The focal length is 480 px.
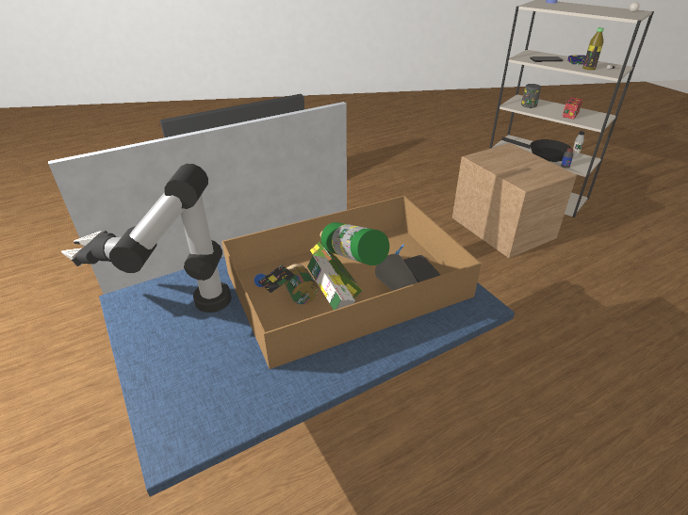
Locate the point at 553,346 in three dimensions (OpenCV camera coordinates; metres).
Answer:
(0.879, 0.371, 1.983)

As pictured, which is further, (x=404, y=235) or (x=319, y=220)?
(x=404, y=235)

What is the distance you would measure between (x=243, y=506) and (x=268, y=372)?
0.619 meters

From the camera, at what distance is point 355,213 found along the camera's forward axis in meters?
1.501

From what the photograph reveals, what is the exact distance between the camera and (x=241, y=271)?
56.30 inches

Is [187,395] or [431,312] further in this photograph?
[431,312]

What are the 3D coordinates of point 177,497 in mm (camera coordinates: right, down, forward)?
(-522, 755, 1497)

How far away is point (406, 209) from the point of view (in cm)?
155.4

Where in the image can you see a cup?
[395, 273]

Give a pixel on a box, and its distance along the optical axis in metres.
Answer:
[330, 282], 1.195 metres

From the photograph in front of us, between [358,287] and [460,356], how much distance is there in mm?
837

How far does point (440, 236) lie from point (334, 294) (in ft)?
1.365

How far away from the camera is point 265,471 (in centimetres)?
156.2

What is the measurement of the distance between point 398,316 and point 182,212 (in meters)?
0.594

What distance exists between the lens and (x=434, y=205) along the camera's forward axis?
113.97 inches

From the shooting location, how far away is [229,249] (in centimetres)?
137.5

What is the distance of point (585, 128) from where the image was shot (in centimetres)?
250.6

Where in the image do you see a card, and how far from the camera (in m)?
(276,279), 1.283 m

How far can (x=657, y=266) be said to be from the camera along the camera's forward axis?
2400 millimetres

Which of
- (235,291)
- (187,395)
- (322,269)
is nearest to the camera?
(187,395)

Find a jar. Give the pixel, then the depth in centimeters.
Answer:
(302,284), 126.5 centimeters
